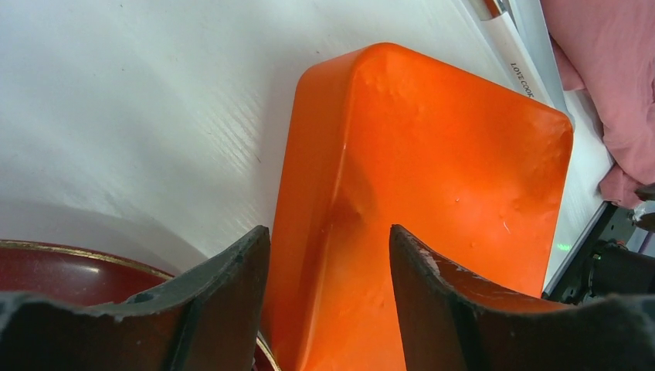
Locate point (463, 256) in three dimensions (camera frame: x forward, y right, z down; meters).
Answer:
(0.197, 0.078, 0.042)

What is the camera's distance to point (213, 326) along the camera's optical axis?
0.077m

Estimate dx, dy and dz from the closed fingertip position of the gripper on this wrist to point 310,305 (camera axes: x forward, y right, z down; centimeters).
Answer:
(0.3, -0.8, 3.6)

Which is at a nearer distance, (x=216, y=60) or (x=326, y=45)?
(x=216, y=60)

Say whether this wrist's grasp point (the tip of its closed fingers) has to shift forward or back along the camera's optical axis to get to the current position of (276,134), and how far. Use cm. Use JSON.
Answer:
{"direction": "forward", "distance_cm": 4.5}

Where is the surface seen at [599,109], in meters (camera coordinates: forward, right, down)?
(0.323, 0.260, -0.076)

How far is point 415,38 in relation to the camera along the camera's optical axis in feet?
0.749

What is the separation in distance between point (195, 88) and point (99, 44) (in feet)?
0.141

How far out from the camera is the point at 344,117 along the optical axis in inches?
5.62

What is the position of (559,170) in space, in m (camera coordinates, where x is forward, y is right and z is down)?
(0.226, 0.154, -0.011)

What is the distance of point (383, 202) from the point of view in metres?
0.162

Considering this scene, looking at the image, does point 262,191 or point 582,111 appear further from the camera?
point 582,111

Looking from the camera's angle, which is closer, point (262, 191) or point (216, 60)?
point (216, 60)

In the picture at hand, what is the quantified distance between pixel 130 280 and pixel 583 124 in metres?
0.422

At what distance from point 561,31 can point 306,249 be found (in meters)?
0.273

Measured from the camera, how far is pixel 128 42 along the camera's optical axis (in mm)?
153

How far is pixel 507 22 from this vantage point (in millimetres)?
233

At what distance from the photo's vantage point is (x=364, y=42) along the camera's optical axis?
21.0 cm

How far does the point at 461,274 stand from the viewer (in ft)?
0.289

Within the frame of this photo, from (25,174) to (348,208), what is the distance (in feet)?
0.465

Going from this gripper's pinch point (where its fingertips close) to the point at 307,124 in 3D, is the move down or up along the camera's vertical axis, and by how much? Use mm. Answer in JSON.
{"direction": "up", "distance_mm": 50}

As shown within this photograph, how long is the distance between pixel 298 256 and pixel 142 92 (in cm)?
10.9

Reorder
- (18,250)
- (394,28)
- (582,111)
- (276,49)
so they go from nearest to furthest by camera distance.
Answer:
(18,250) → (276,49) → (394,28) → (582,111)

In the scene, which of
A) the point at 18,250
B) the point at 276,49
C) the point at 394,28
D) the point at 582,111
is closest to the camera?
the point at 18,250

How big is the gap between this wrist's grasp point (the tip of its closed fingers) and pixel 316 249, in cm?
1.1

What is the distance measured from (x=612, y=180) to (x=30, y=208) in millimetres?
517

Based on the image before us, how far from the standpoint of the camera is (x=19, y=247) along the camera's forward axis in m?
0.142
